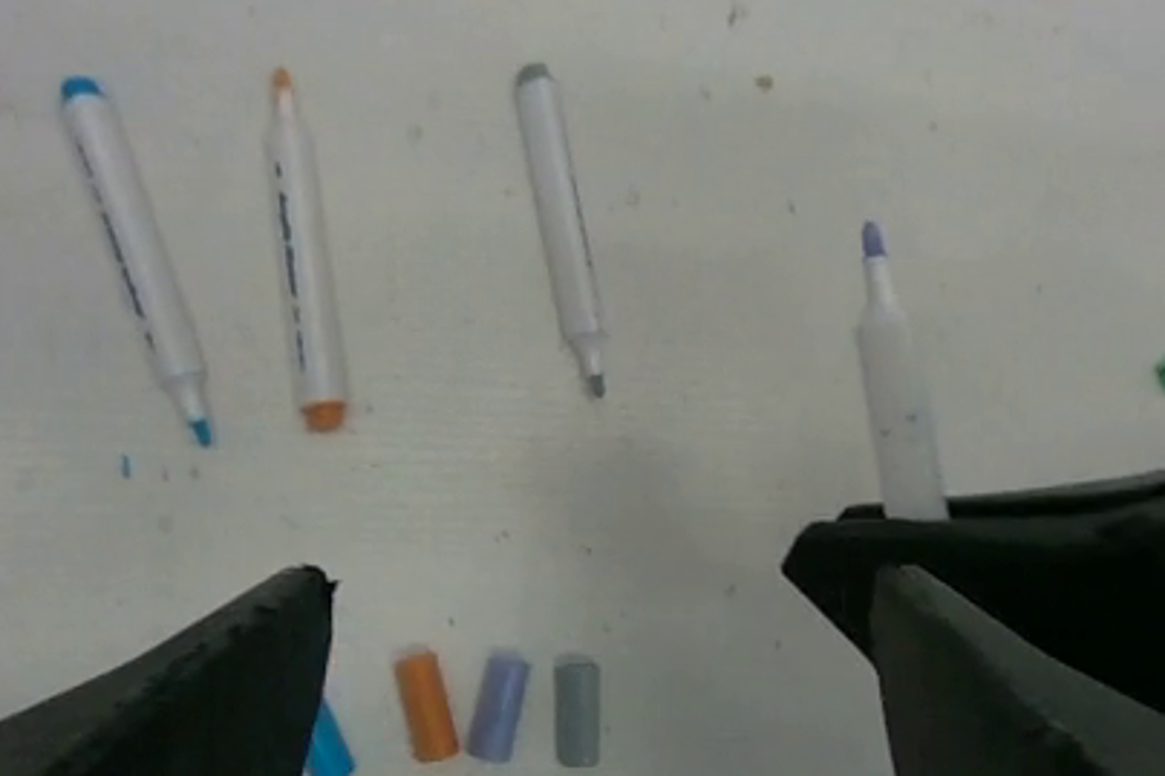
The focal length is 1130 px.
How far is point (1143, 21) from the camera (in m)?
0.477
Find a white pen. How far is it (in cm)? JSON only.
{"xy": [99, 139], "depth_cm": 31.9}
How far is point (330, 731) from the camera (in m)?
0.319
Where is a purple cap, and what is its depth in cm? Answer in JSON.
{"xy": [503, 685], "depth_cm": 33.6}
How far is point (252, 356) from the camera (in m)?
0.333
